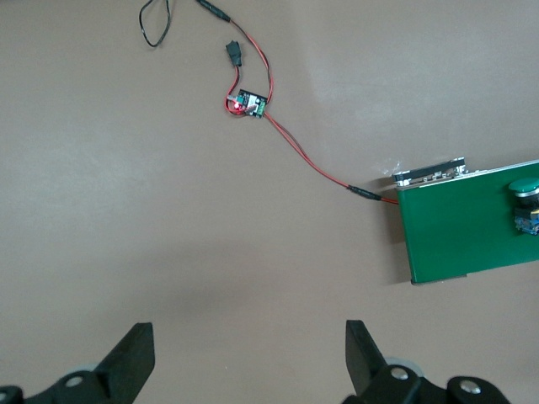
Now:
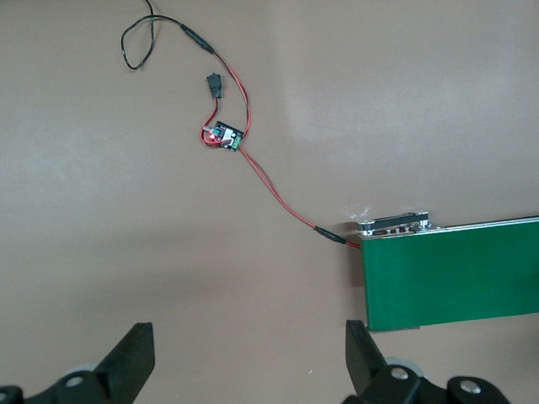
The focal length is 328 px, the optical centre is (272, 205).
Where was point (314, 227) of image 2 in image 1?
[347, 186]
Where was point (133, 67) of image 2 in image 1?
[153, 45]
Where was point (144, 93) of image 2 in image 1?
[165, 69]
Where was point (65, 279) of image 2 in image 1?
[107, 262]
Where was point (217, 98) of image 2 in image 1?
[238, 66]
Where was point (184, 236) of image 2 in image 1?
[217, 209]
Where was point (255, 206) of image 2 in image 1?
[286, 171]
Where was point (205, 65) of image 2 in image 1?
[223, 34]
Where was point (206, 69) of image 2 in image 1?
[224, 38]
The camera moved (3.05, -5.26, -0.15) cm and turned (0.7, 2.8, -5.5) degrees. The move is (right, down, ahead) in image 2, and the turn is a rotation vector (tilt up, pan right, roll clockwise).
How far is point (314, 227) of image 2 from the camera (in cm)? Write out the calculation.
Same point in image 1: (347, 186)
Lens distortion: small
Corrected for the turn = (347, 186) rotated by (-0.7, -2.8, 5.5) degrees = (332, 197)
Shift in y = 197 - 227 = -30 px
Pixels from centre = 197 - 205 = -8 px
Depth = (focal length * move down - pixels from centre * move ahead) / shift = (328 * (-5.26) - (-8) * (-0.15)) / (-30) = (-1725.28 - 1.2) / (-30) = -1726.48 / (-30) = 57.5 cm
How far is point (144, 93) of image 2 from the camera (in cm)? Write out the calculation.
Same point in image 1: (165, 69)
Lens distortion: small
Corrected for the turn = (165, 69) rotated by (-0.7, -2.8, 5.5) degrees = (161, 61)
Shift in y = 61 - 93 = -32 px
Pixels from centre = 61 - 205 = -144 px
Depth = (focal length * move down - pixels from centre * move ahead) / shift = (328 * (-5.26) - (-144) * (-0.15)) / (-32) = (-1725.28 - 21.6) / (-32) = -1746.88 / (-32) = 54.6 cm
